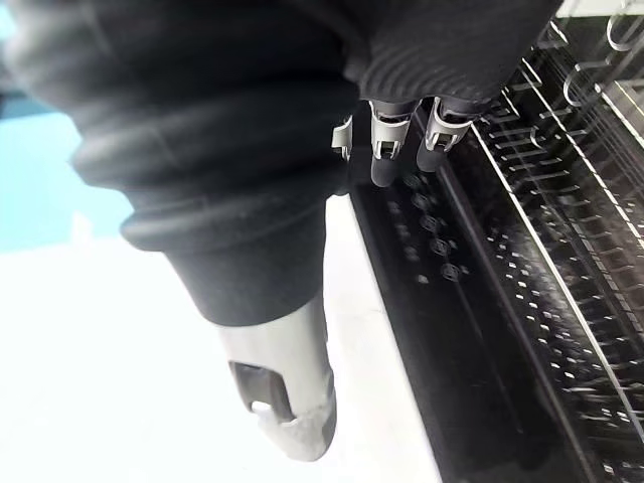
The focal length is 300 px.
So how far away from us is the point at x=304, y=281 in this picture? Measure in cm. 7.0
how far away is the point at x=247, y=282 from the camera in this shot
Measure in cm. 6.4
Distance of the point at x=266, y=396 from the lens? Measure in cm. 7.6
